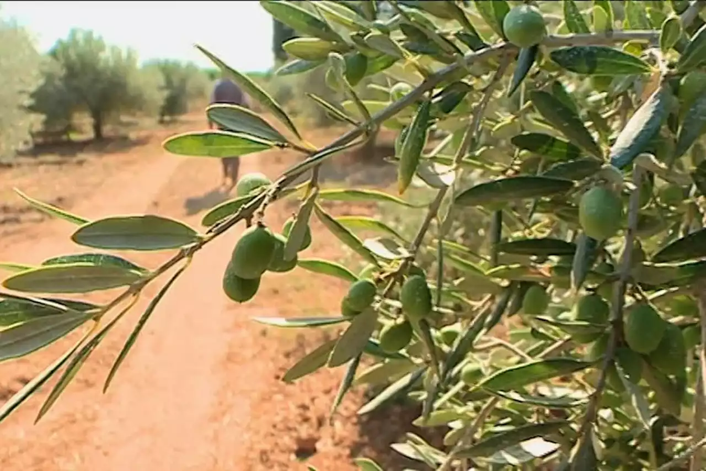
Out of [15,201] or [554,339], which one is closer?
[554,339]

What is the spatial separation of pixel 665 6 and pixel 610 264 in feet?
1.10

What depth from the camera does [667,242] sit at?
0.66 metres

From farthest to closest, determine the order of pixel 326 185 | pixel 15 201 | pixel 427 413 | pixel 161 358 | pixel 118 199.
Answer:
pixel 326 185
pixel 118 199
pixel 15 201
pixel 161 358
pixel 427 413

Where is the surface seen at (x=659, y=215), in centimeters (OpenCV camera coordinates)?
(21, -1, 53)

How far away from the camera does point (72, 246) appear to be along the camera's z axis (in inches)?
76.9

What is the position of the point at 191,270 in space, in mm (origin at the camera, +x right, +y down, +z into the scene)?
(-462, 100, 2213)

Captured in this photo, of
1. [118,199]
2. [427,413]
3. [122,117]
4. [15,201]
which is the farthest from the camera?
[122,117]

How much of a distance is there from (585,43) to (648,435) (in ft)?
0.90

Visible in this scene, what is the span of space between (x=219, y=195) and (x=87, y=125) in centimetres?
603

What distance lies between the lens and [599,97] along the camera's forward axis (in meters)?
0.75

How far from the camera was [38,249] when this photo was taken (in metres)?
1.75

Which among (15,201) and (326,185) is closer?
(15,201)

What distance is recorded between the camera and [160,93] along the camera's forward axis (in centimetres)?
1055

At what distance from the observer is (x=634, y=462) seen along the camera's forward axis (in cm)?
63

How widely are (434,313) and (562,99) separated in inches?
7.2

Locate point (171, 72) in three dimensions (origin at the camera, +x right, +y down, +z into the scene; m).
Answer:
(-2.79, -2.51, 11.85)

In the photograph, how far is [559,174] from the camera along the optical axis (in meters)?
0.39

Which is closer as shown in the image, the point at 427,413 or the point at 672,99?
the point at 672,99

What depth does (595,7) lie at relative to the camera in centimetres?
50

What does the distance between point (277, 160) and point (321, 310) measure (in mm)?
1736

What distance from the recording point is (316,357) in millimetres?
511

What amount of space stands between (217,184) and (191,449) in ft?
8.25
